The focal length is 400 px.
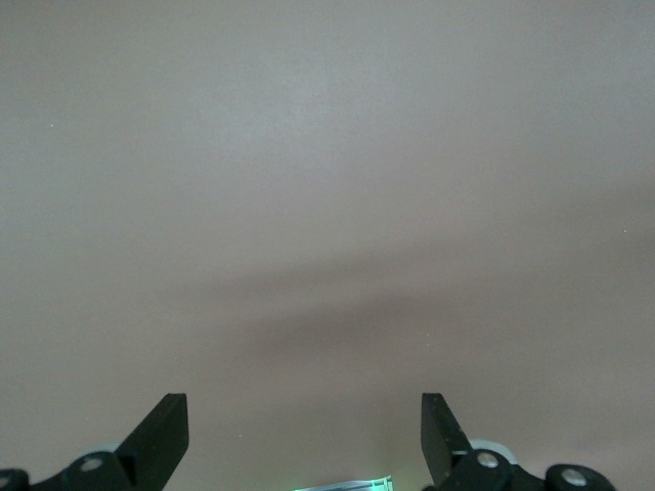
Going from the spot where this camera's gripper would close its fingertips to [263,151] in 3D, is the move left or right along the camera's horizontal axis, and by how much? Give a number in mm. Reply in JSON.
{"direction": "left", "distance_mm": 83}

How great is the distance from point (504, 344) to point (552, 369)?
9.6 cm

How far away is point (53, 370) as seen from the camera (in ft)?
1.983

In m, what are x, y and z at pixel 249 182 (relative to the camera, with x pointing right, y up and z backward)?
(-0.115, 0.095, -0.561)

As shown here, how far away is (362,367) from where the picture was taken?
0.624 m

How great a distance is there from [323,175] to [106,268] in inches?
13.58

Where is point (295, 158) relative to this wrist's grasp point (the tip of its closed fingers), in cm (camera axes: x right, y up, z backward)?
(-3.9, 19.1, -39.2)

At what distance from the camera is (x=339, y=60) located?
53.4cm

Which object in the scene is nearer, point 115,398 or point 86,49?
point 86,49

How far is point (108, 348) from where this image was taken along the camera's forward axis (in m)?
0.601

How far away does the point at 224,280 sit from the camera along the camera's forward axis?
0.588 meters

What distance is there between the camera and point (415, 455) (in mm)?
659

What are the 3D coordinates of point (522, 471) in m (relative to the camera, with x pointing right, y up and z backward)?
(0.051, -0.059, -0.105)

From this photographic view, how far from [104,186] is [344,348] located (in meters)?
0.421

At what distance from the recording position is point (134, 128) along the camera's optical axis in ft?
1.773

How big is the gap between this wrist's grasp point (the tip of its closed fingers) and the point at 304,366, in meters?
0.472

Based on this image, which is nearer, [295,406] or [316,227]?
[316,227]

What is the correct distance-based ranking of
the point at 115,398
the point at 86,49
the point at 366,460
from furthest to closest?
1. the point at 366,460
2. the point at 115,398
3. the point at 86,49

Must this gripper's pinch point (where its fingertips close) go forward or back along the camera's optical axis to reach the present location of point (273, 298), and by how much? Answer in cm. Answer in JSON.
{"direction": "forward", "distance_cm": 43.2}

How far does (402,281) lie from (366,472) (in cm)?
33.5

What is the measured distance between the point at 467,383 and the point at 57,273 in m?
0.648

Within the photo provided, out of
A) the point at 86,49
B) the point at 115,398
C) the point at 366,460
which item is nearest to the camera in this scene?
the point at 86,49

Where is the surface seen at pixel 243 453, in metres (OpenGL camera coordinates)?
(-0.144, -0.334, -0.646)

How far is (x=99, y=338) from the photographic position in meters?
0.597

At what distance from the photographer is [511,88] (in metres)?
0.550

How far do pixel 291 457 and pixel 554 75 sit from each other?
0.705 meters
